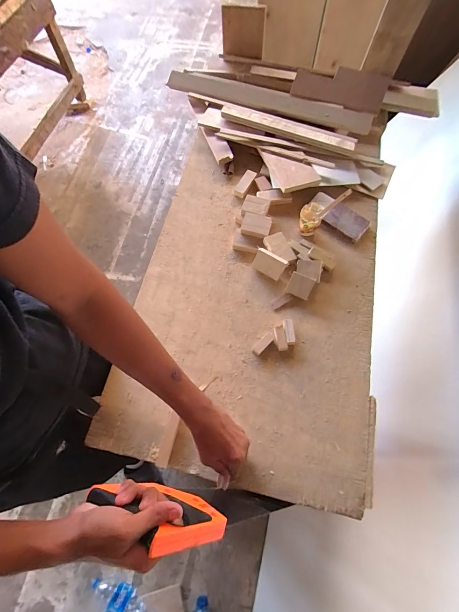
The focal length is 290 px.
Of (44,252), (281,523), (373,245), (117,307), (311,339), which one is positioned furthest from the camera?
(281,523)

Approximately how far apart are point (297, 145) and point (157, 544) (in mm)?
849

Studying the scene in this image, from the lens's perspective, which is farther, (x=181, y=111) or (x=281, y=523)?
(x=181, y=111)

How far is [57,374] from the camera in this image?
1.326 feet

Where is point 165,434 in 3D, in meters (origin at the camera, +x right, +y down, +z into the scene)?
(-0.123, 0.248, 0.555)

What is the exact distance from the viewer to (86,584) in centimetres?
105.4

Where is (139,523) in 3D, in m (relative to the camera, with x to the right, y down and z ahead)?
(-0.095, 0.229, 0.304)

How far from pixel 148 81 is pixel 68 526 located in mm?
2650

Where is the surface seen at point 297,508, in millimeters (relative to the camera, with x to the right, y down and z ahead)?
(228, 686, 974)

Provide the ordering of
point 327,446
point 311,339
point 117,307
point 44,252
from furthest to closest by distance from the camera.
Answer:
point 311,339 → point 327,446 → point 117,307 → point 44,252

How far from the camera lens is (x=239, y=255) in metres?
0.695

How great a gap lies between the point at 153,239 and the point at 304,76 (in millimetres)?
1124

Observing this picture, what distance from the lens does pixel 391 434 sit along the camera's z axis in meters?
0.847

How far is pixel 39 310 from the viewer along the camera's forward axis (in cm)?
42.9

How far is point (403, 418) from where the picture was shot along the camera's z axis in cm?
83.7

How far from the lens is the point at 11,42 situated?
4.666 feet

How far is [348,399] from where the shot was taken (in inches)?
22.11

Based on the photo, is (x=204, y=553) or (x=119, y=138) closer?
(x=204, y=553)

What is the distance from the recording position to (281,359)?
597mm

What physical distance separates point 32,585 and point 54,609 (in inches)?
4.64

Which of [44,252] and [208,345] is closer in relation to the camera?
[44,252]

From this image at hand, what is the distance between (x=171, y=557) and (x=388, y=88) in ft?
5.673

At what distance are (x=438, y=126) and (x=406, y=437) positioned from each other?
42.26 inches
